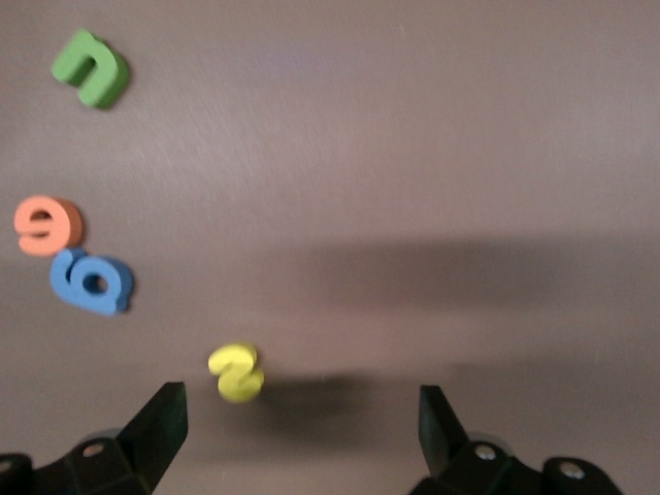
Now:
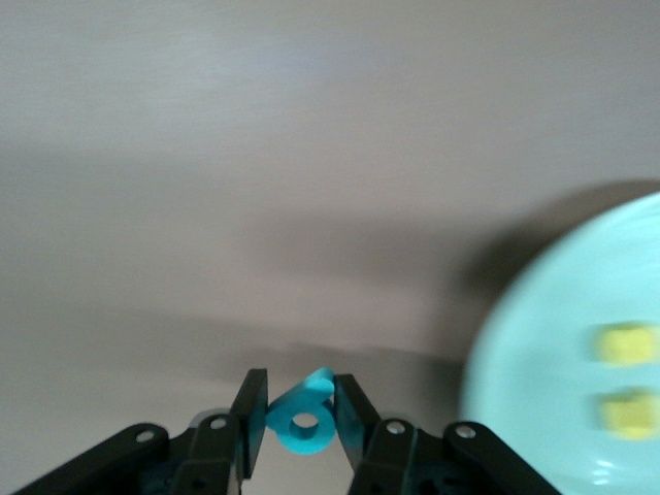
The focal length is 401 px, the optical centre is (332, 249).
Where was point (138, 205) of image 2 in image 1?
[334, 254]
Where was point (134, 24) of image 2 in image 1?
[310, 66]
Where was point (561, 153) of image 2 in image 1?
out of view
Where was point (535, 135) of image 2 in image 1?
out of view
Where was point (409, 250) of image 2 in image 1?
[644, 241]
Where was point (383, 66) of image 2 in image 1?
[580, 51]
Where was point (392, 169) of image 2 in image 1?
[609, 158]
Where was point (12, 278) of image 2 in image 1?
[203, 362]
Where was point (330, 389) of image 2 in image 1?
moved
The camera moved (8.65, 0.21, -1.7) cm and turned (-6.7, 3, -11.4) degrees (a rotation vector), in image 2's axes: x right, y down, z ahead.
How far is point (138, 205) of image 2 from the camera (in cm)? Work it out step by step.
Match in image 1: (334, 254)
Lens distortion: small
Corrected for the turn = (334, 254) rotated by (6.7, -3, 11.4) degrees = (317, 205)
Disparity in x = 317 − 138 = 179 px
Pixels from centre = 317 − 332 = -15 px
Depth = (focal length × move right − pixels from centre × move ahead) / disparity = (401 × 8.65 − (-15) × (-1.7)) / 179 = (3468.65 − 25.5) / 179 = 3443.15 / 179 = 19.2 cm
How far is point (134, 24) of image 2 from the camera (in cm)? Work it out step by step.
Match in image 1: (310, 66)
Lens distortion: small
Corrected for the turn = (310, 66) rotated by (6.7, -3, 11.4) degrees = (331, 3)
Disparity in x = 331 − 134 = 197 px
Pixels from centre = 331 − 332 = -1 px
Depth = (focal length × move right − pixels from centre × move ahead) / disparity = (401 × 8.65 − (-1) × (-1.7)) / 197 = (3468.65 − 1.7) / 197 = 3466.95 / 197 = 17.6 cm
